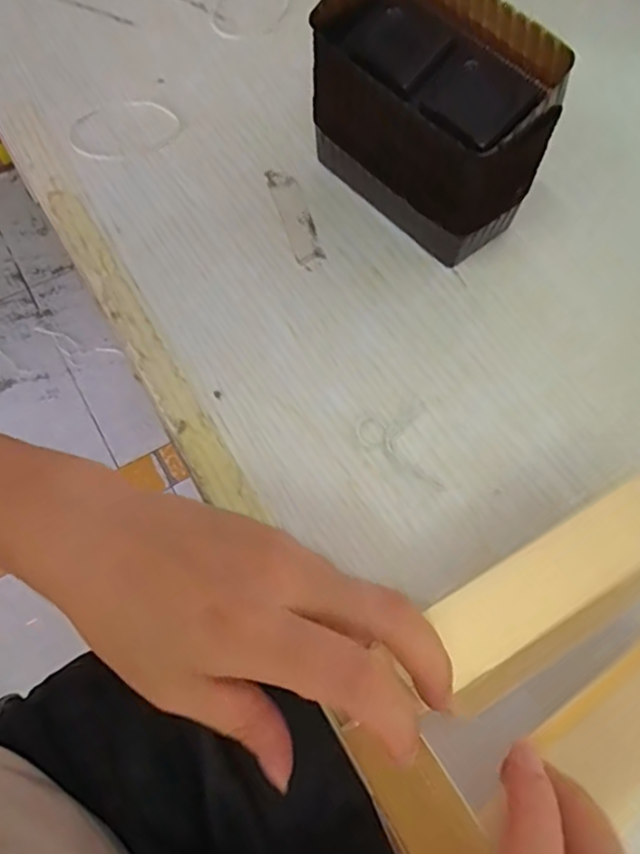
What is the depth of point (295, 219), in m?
0.329
